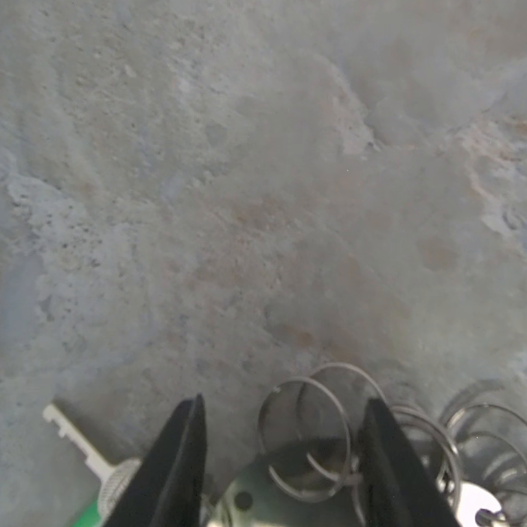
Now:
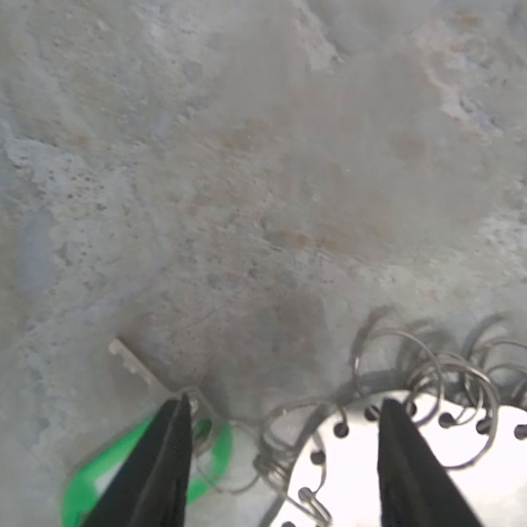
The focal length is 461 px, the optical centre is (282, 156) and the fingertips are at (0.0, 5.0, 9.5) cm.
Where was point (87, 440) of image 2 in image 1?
[36, 520]
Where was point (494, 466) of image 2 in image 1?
out of view
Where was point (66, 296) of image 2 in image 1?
[41, 354]
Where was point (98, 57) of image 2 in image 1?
[119, 104]
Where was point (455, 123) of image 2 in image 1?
[495, 238]
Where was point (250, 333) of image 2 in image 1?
[234, 434]
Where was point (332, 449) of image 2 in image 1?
out of view
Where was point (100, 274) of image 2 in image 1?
[81, 336]
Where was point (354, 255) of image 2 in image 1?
[362, 367]
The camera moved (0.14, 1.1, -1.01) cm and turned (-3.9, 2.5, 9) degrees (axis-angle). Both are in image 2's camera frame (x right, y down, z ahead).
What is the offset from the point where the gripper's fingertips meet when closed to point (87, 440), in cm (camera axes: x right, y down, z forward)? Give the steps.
In image 1: (36, 520)
Lens distortion: small
Without the rotation = (36, 520) rotated by (3.9, -2.5, -9) degrees = (80, 512)
Disparity in y = 512 - 440 = 72 px
Pixels from centre = 512 - 156 = 356 px
Depth = (focal length × move down - pixels from centre × move ahead) / disparity = (461 × 1.1 - 356 × (-1.01)) / 72 = (507.1 - (-359.56)) / 72 = 866.66 / 72 = 12.0 cm
Right of the camera ≈ -5.1 cm
Down from the camera ≈ 6.9 cm
From the fingertips = (right, down, depth) - fingertips = (-5.1, 6.9, 12.0) - (0.0, 5.0, 9.5) = (-5.1, 1.9, 2.5) cm
Would closing now pinch that exact spot? no
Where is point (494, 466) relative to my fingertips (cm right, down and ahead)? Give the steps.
In image 1: out of view, so can't triangulate
Depth ≈ 12.2 cm
Right of the camera ≈ 5.6 cm
Down from the camera ≈ 7.7 cm
From the fingertips = (right, down, depth) - fingertips = (5.6, 7.7, 12.2) - (0.0, 5.0, 9.5) = (5.6, 2.7, 2.7) cm
Would closing now pinch that exact spot? no
